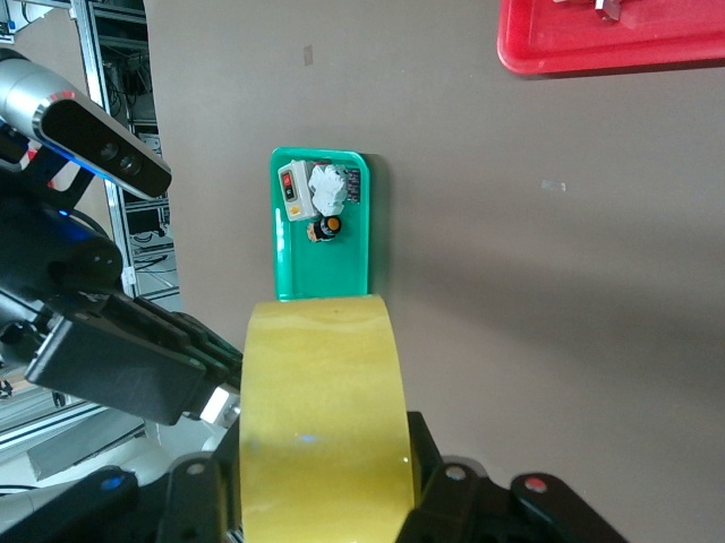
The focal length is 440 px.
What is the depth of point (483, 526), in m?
0.102
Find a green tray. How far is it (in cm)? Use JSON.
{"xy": [325, 268], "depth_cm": 83.2}
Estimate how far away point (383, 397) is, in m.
0.131
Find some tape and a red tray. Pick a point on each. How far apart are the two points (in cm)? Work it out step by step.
Tape: pixel (325, 474), depth ≈ 12.4 cm
Red tray: pixel (547, 36), depth ≈ 46.8 cm
Difference across the image ≈ 37.5 cm
Depth difference = 46.8 - 12.4 = 34.4 cm
Distance = sqrt(difference across the image^2 + depth difference^2) = sqrt(37.5^2 + 34.4^2) = 50.9 cm
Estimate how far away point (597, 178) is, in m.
0.468
